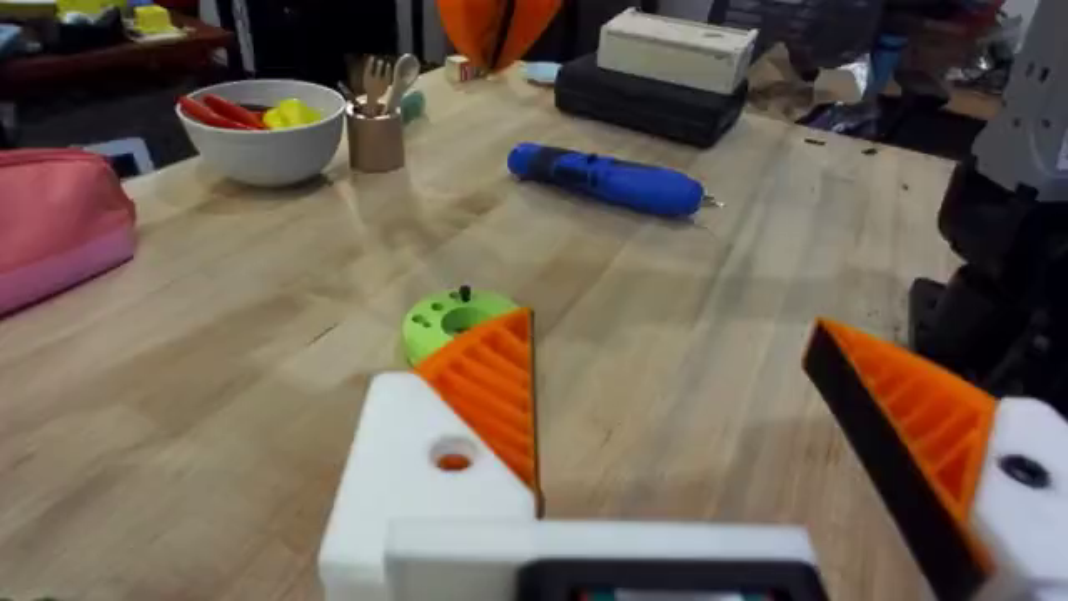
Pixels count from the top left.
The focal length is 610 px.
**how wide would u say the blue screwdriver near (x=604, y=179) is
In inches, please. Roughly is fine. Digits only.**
2

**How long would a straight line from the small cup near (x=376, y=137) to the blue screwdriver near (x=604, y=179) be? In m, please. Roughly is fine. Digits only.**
0.24

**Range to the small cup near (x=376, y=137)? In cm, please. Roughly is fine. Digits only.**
63

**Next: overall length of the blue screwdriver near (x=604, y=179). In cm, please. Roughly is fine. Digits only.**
21

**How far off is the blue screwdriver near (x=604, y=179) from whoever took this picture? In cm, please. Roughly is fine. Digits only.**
61

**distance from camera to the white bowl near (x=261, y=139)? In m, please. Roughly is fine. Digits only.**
0.54

